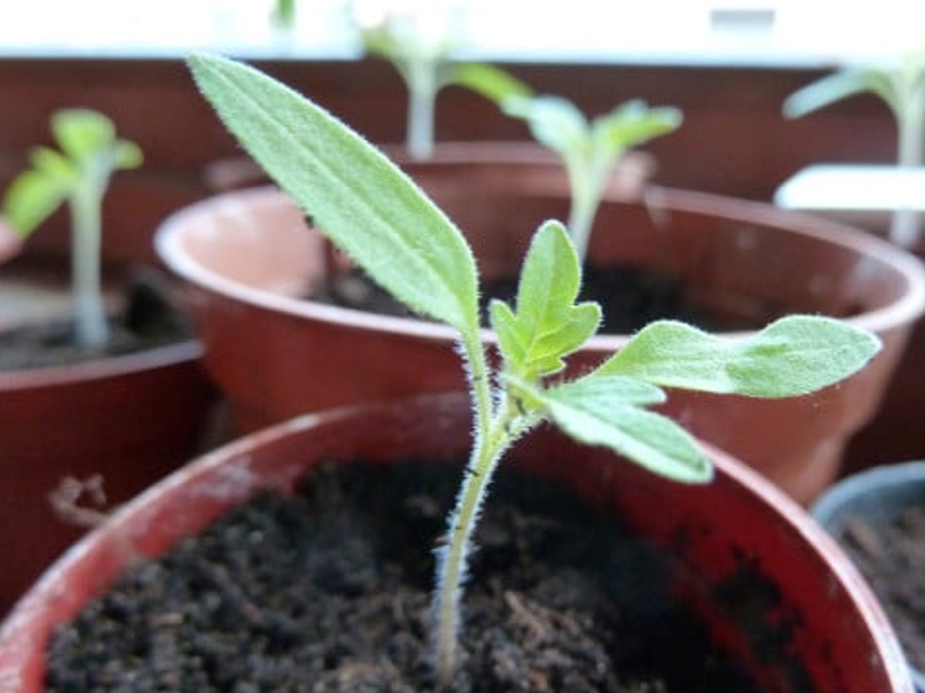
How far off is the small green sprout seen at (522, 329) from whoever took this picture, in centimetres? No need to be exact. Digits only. 14
